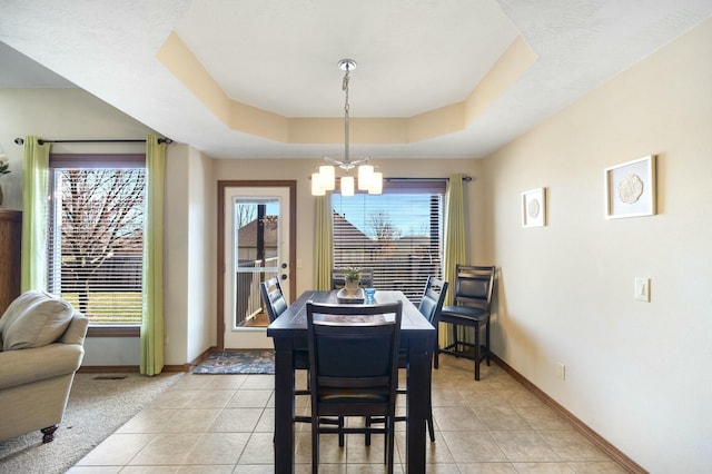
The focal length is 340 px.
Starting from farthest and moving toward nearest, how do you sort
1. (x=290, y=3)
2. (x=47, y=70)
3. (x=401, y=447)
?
(x=47, y=70), (x=401, y=447), (x=290, y=3)

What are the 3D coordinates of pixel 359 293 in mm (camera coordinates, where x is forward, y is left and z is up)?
(2812, -33, -471)

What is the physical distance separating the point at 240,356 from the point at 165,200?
199 cm

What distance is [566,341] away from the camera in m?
2.65

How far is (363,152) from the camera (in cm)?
403

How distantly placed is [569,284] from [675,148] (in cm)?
120

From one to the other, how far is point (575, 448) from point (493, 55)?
2.77 meters

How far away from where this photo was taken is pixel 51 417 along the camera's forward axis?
2.34 m

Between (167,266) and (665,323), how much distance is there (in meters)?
4.15

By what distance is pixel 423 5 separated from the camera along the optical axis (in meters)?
1.86

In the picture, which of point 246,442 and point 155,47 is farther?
point 246,442

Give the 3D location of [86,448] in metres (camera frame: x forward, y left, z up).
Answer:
(2.27, 1.82, -1.43)

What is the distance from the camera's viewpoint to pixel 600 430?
7.45ft

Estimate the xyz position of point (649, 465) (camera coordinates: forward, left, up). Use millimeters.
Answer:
(1899, -1661, -1295)

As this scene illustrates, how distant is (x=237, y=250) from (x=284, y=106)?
1923mm

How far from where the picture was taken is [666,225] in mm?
1813

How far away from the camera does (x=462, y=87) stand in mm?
2926

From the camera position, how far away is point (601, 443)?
88.2 inches

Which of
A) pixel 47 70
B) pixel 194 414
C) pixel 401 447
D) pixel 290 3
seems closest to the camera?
pixel 290 3

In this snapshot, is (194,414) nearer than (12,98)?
Yes

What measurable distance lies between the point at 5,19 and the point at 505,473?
11.7 ft

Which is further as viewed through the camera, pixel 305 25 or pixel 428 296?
pixel 428 296

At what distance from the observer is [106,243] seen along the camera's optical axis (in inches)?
147
